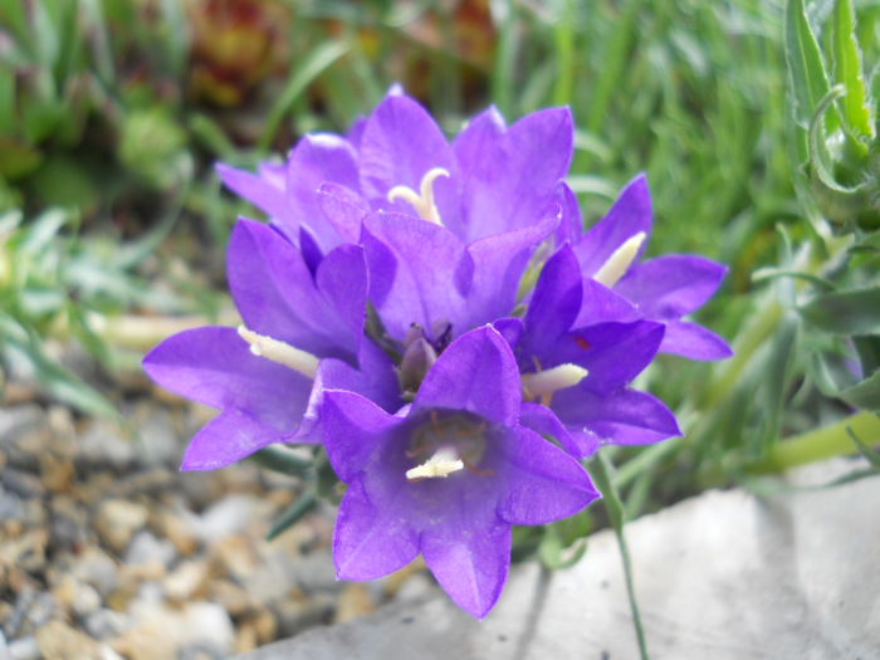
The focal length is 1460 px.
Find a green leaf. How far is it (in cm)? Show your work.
Position in the image: (301, 84)
Edge pixels: (259, 146), (335, 42)
Apparent size = √((335 - 259)² + (146 - 42)²) = 129 px
True size ≈ 2.6 cm
Distance = focal length × true size / apparent size = 1460 × 2.6 / 129 = 29.4 cm
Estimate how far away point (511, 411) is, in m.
0.178
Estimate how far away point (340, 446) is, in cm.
17.6
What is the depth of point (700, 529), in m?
0.235
